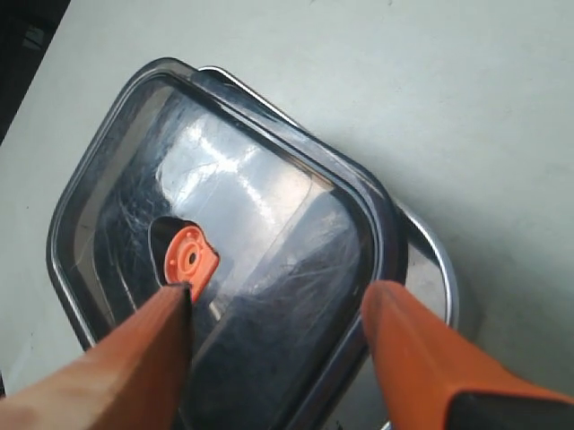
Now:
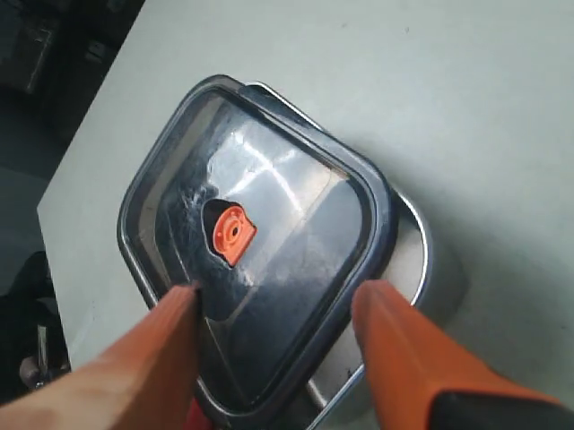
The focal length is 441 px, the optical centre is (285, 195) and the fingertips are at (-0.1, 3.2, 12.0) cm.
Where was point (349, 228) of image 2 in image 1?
[341, 251]
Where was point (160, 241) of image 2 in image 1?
[99, 269]
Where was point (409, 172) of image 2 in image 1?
[402, 177]
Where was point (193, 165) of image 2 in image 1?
[137, 172]
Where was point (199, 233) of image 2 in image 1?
[146, 260]
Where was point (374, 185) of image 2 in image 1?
[370, 198]
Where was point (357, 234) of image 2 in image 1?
[354, 260]
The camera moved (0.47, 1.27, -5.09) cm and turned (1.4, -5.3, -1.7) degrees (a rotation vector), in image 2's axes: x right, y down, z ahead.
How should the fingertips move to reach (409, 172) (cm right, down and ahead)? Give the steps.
In image 1: (402, 177)
Lens distortion: small
Corrected for the turn = (402, 177) rotated by (-1.4, 5.3, 1.7) degrees = (447, 192)
Disparity in x = 447 - 409 = 38 px
Pixels from centre = 447 - 285 = 162 px
Depth = (focal length * move right - pixels from centre * move ahead) / disparity = (441 * 0.47 - 162 * (-5.09)) / 38 = (207.27 - (-824.58)) / 38 = 1031.85 / 38 = 27.2 cm
Right of the camera = (x - centre x) * depth / focal length = (409 - 285) * 27.2 / 441 = 7.6 cm
Down from the camera = (y - centre y) * depth / focal length = (172 - 195) * 27.2 / 441 = -1.4 cm
Offset = (right, down, depth) - fingertips = (7.6, -1.4, 27.2) - (-0.1, 3.2, 12.0) = (7.7, -4.6, 15.2) cm
Between the fingers? no
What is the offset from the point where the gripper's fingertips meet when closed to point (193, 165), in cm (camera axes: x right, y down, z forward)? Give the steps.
In image 1: (137, 172)
Lens distortion: small
Corrected for the turn = (137, 172) rotated by (-1.4, 5.3, 1.7) degrees = (182, 180)
Disparity in y = 180 - 165 = 15 px
Pixels from centre = 180 - 195 = -15 px
Depth = (focal length * move down - pixels from centre * move ahead) / disparity = (441 * 1.27 - (-15) * (-5.09)) / 15 = (560.07 - 76.35) / 15 = 483.72 / 15 = 32.2 cm
Right of the camera = (x - centre x) * depth / focal length = (193 - 285) * 32.2 / 441 = -6.7 cm
Down from the camera = (y - centre y) * depth / focal length = (165 - 195) * 32.2 / 441 = -2.2 cm
Offset = (right, down, depth) - fingertips = (-6.7, -2.2, 32.2) - (-0.1, 3.2, 12.0) = (-6.6, -5.4, 20.2) cm
Between the fingers? no
